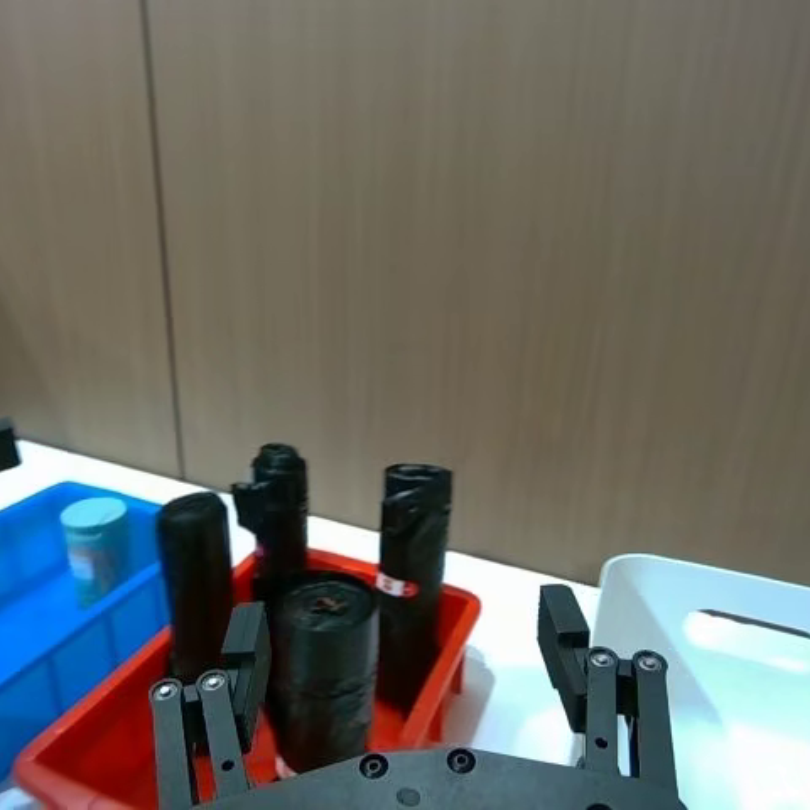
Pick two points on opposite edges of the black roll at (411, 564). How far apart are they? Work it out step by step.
Actual size ~ 16.6 cm
Edge pixels: (400, 707), (419, 465)
Size in pixels = sqrt((419 - 400)**2 + (707 - 465)**2) = 243 px
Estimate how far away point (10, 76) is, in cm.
68.1
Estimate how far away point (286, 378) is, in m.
0.669
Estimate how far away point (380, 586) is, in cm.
43.6
